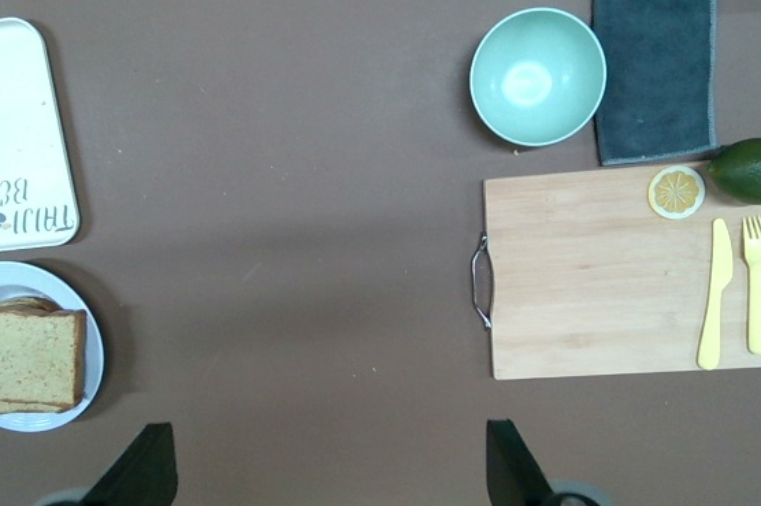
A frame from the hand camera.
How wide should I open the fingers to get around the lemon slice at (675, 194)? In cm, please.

approx. 5.9 cm

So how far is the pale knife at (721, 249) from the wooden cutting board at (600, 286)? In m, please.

approx. 0.135 m

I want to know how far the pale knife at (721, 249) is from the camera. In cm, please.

approx. 57.7 cm

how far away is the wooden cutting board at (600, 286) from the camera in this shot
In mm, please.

approx. 597 mm

